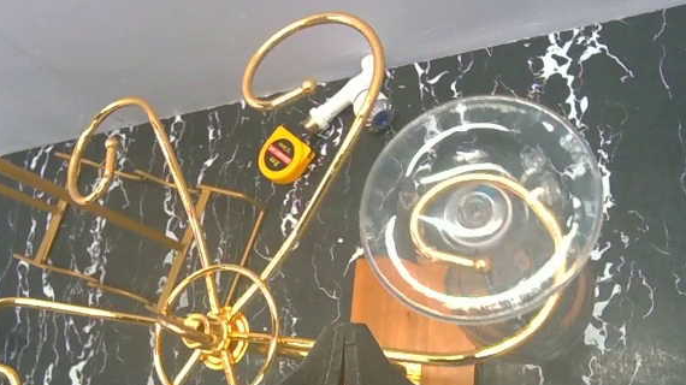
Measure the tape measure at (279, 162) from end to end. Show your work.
Real span ~ 5.8 cm
Endpoints: (268, 178), (299, 137)
Apparent span = sqrt((299 - 268)**2 + (178 - 137)**2) = 51 px
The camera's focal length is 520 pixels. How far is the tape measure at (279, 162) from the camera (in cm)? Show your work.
Depth = focal length * real span / apparent span = 520 * 5.8 / 51 = 59.1 cm
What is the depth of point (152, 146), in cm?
70.8
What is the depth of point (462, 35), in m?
0.539
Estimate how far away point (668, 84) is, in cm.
45.9
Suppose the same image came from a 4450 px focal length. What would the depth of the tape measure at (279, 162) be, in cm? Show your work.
Depth = focal length * real span / apparent span = 4450 * 5.8 / 51 = 506.1 cm
